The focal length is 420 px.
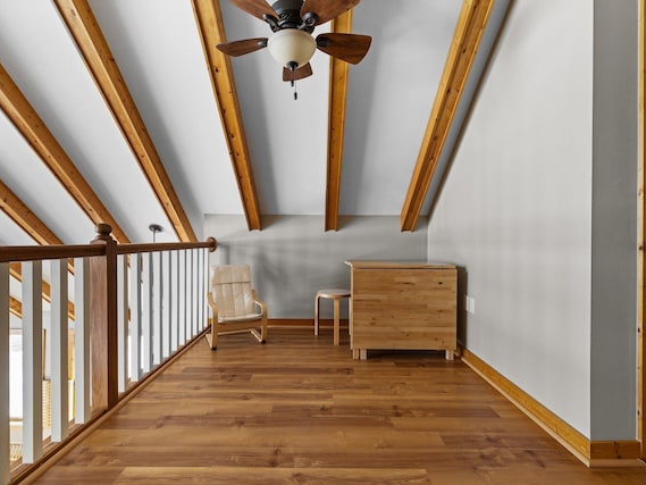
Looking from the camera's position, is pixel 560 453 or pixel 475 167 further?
pixel 475 167

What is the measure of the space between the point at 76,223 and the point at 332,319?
9.97 ft

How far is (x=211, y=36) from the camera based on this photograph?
2.77 m

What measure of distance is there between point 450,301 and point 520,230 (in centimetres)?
109

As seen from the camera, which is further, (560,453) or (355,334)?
(355,334)

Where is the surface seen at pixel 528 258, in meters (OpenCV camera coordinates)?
(1.18, 0.09, 2.42)

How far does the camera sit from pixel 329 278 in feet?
16.0

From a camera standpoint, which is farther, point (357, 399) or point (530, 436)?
point (357, 399)

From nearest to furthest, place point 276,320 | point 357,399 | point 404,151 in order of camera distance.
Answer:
1. point 357,399
2. point 404,151
3. point 276,320

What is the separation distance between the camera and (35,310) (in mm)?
1721

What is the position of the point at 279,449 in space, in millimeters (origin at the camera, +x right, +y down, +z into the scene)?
(-202, 965, 1957)

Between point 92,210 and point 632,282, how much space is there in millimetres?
4561

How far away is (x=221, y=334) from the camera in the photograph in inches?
160

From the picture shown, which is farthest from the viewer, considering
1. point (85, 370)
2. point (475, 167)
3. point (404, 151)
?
point (404, 151)

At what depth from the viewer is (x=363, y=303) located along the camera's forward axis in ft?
11.2

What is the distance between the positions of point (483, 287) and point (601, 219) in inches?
51.8

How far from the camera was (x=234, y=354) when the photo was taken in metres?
3.54

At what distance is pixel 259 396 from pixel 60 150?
9.43 ft

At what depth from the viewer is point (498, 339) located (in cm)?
282

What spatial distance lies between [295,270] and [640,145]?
3.55 meters

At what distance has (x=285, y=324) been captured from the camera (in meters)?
4.82

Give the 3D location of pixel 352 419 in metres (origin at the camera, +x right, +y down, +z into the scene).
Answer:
(0.16, 0.96, 2.27)

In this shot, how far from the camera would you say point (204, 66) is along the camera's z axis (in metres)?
3.08
